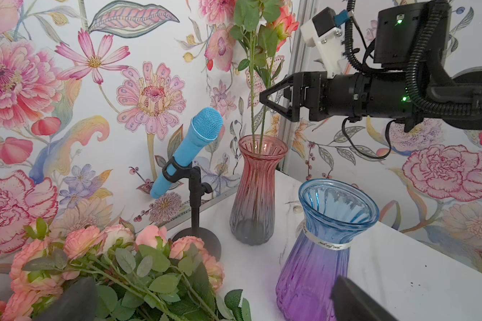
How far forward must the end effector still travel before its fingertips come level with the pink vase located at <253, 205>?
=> Depth-wise, along the approach, the pink vase located at <253, 205> lies in front of the fingers by 34.9 centimetres.
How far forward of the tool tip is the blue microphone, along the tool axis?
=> Ignoring sideways offset, the blue microphone is ahead of the fingertips along the approach axis by 29.2 centimetres.
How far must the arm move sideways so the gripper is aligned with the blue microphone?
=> The TCP must translate sideways to align with the blue microphone, by 1.5 centimetres to the left.
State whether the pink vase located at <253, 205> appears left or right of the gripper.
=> The lateral correction needed for the pink vase located at <253, 205> is to the right.
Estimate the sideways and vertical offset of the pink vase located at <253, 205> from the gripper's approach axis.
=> To center the pink vase located at <253, 205> on the tool axis, the gripper moves 8.0 centimetres to the right and 22.9 centimetres down.
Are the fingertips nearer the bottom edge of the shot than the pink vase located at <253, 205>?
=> Yes.
